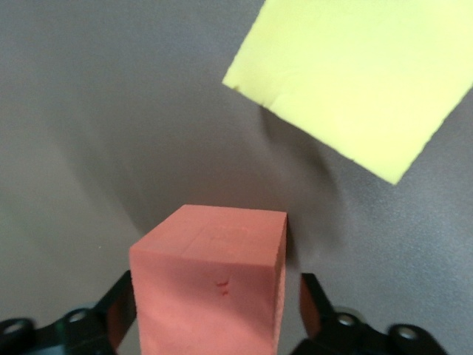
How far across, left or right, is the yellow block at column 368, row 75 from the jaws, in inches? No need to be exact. Something like 2 in to the right.
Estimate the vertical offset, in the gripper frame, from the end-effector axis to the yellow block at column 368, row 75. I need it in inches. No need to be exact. A correction of 4 in up.
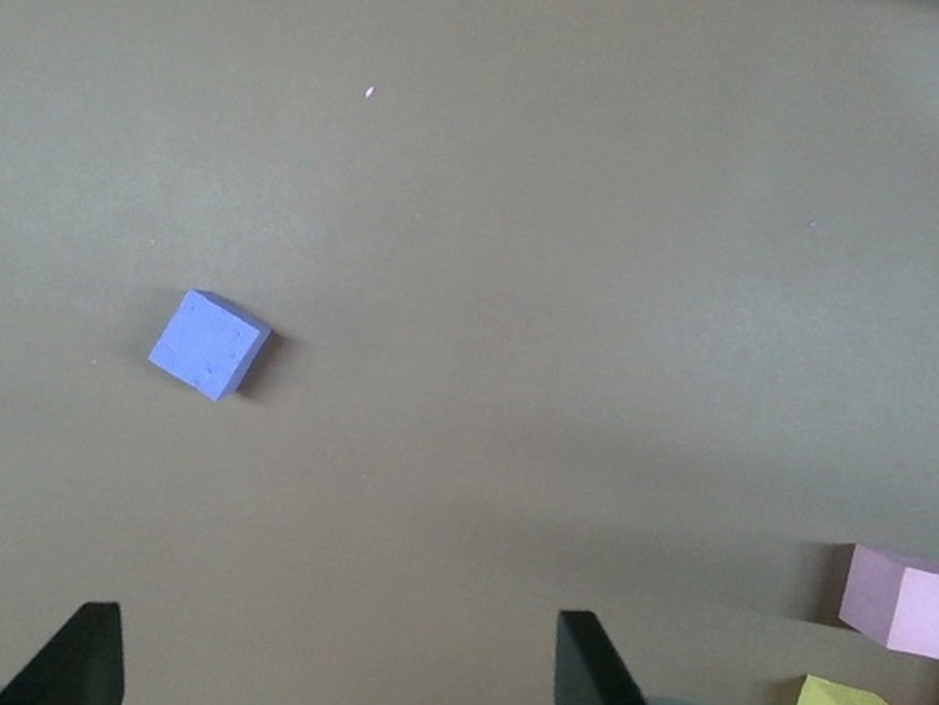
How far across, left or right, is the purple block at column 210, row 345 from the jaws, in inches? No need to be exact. Something like 5 in to the left.
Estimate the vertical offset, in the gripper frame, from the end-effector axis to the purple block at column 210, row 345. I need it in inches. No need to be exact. A correction of 2 in up.
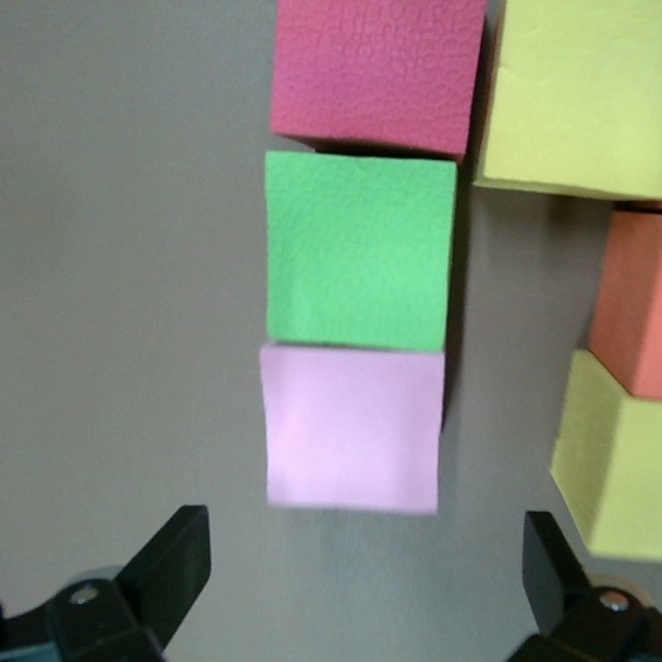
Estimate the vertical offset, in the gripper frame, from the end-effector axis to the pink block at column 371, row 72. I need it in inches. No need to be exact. A correction of 6 in up.
